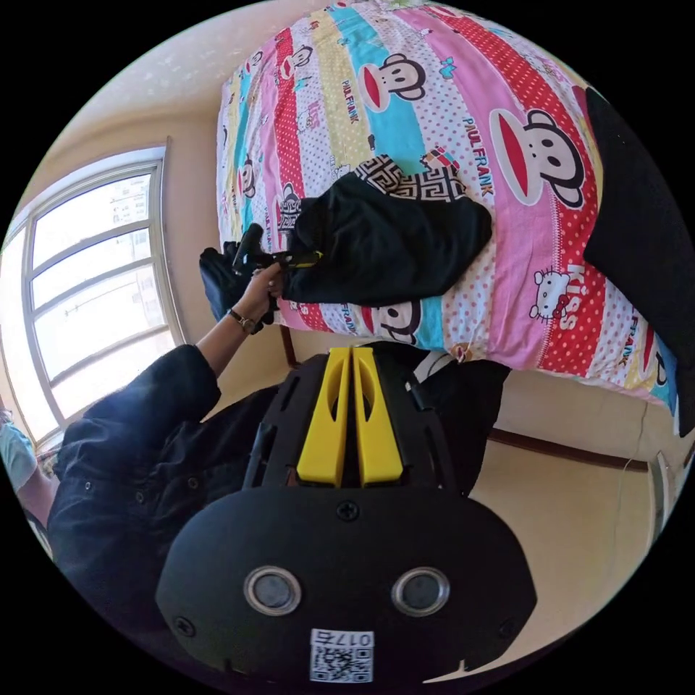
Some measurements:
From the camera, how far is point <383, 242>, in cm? 33.5
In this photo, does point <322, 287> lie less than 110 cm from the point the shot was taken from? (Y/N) Y
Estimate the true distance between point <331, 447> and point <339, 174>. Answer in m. 0.513
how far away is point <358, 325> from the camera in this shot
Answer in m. 0.484
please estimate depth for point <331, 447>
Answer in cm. 6.6
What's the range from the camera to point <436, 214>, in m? 0.263
